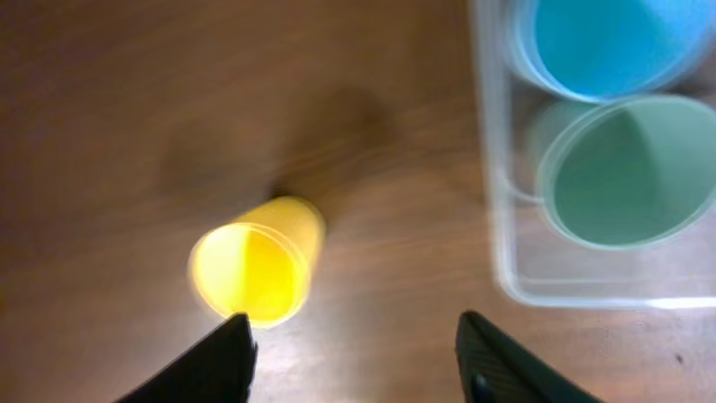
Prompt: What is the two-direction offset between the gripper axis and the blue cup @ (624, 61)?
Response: 13.7 centimetres right, 5.6 centimetres up.

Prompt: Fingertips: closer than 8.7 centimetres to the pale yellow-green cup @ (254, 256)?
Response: No.

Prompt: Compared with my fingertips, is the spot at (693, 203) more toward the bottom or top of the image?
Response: Top.

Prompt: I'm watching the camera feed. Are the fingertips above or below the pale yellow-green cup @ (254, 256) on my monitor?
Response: Below.

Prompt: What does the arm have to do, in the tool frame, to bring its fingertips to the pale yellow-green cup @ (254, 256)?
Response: 8.5 centimetres left, 9.6 centimetres down, 17.2 centimetres forward.

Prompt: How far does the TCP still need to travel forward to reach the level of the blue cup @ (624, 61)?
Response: 12.8 centimetres.

